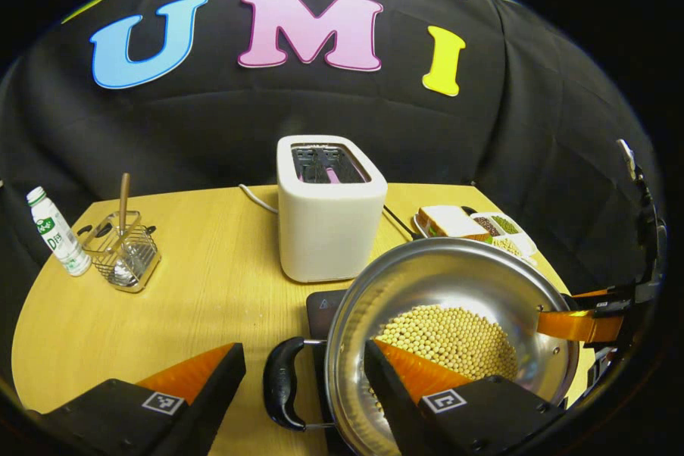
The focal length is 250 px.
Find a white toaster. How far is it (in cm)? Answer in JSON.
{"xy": [335, 215], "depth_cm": 25.9}
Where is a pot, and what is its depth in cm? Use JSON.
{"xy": [452, 272], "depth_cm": 23.2}
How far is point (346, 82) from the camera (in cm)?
51.0
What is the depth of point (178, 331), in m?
0.268
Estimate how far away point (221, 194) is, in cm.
54.1
